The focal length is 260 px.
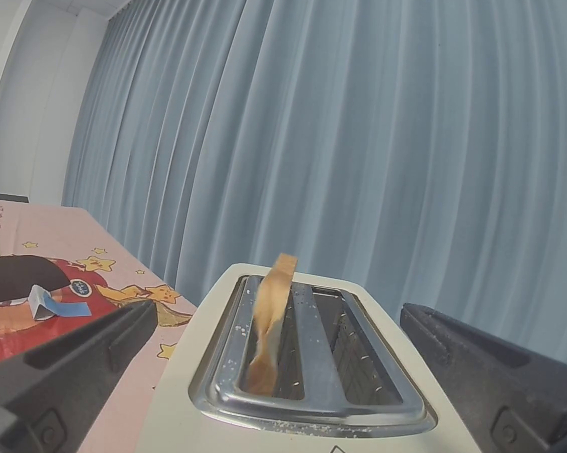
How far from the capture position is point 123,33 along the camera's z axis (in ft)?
6.840

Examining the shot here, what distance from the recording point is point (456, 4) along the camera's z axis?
55.4 cm

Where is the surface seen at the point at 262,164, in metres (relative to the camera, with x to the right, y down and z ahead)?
(-0.086, -0.247, 1.022)

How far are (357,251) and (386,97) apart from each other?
0.484m

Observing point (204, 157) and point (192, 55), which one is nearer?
point (204, 157)

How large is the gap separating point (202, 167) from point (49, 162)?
10.580 feet

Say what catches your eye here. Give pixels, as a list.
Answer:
- slice [269,331]

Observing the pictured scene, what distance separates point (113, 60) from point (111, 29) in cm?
94.6

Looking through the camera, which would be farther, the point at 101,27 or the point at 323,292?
the point at 101,27

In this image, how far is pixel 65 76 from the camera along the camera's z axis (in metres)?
2.468

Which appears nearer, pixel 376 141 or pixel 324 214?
pixel 376 141

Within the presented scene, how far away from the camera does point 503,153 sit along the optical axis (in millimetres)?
564

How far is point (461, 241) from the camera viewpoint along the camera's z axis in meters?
0.613

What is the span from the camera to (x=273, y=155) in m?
0.943

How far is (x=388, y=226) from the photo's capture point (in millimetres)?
721

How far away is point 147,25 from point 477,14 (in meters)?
2.490

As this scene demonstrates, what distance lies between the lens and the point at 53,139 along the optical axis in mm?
2627

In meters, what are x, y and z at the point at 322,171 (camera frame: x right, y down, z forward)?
(0.128, -0.176, 0.820)
